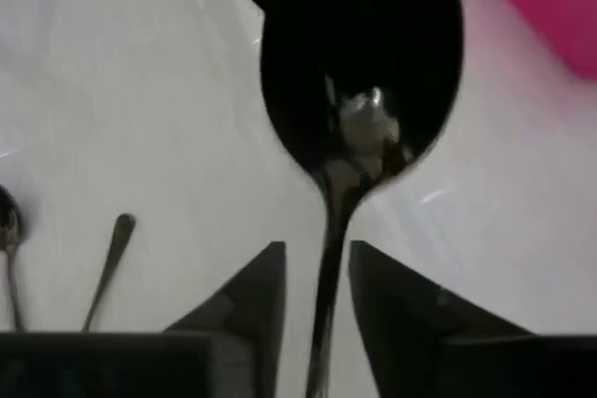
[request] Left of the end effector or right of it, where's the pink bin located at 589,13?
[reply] Right
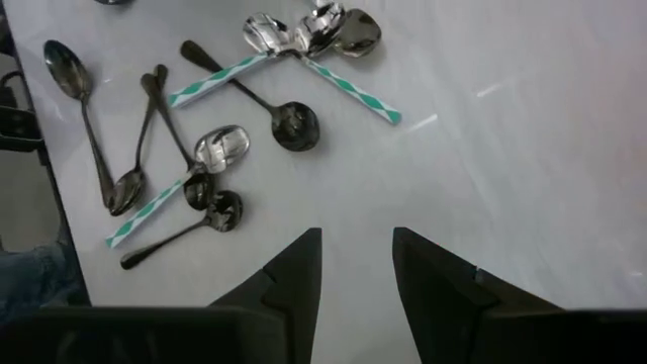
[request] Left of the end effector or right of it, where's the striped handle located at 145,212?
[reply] Left
